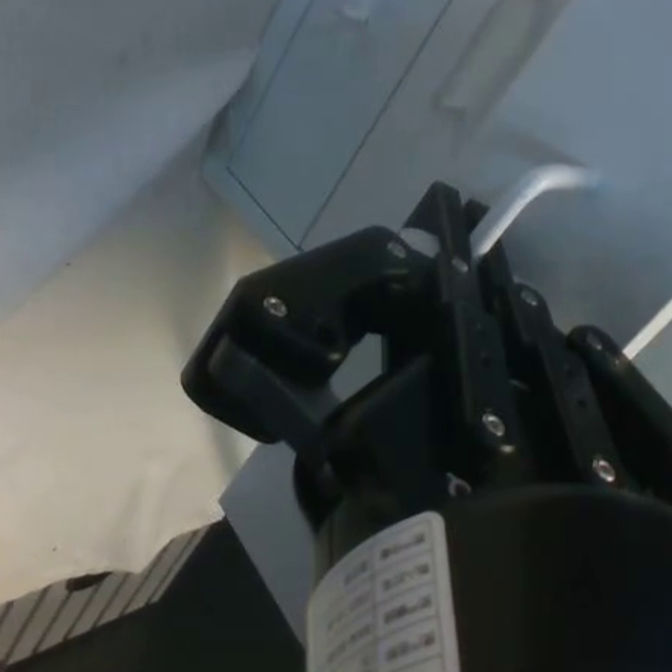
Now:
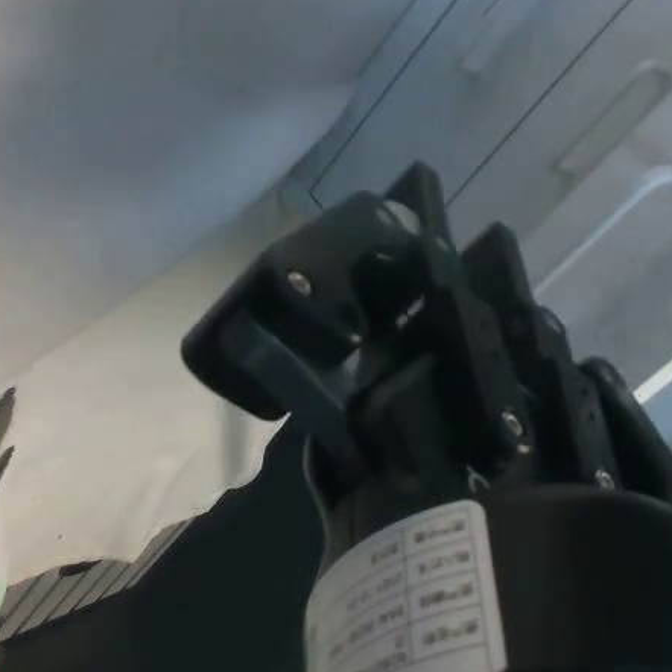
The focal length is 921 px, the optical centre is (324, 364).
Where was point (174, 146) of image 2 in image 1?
[59, 124]
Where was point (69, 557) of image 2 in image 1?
[71, 570]
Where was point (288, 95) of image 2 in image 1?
[177, 64]
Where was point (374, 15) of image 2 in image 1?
out of view
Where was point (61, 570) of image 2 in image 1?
[67, 584]
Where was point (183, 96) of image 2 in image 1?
[55, 70]
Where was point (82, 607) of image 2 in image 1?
[105, 623]
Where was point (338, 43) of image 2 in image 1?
[222, 6]
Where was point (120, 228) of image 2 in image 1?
[20, 214]
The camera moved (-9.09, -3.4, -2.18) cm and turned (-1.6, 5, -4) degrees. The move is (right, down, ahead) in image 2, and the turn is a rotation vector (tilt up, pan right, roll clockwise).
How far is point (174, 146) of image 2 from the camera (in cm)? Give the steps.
In image 1: (59, 124)
Lens distortion: small
Corrected for the turn = (59, 124) rotated by (1.6, -5, 4) degrees = (-14, 67)
Shift in x = -14 - 174 = -188 px
Pixels from centre = -14 - 324 = -338 px
Depth = (focal length * move right - pixels from centre * move ahead) / shift = (921 * (-9.09) - (-338) * (-2.18)) / (-188) = (-8371.89 - 736.84) / (-188) = -9108.73 / (-188) = 48.5 cm
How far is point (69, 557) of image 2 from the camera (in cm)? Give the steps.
In image 1: (71, 570)
Lens distortion: small
Corrected for the turn = (71, 570) rotated by (1.6, -5, 4) degrees = (-29, 527)
Shift in x = -29 - 69 = -98 px
Pixels from centre = -29 - 324 = -353 px
Depth = (focal length * move right - pixels from centre * move ahead) / shift = (921 * (-9.09) - (-353) * (-2.18)) / (-98) = (-8371.89 - 769.54) / (-98) = -9141.43 / (-98) = 93.3 cm
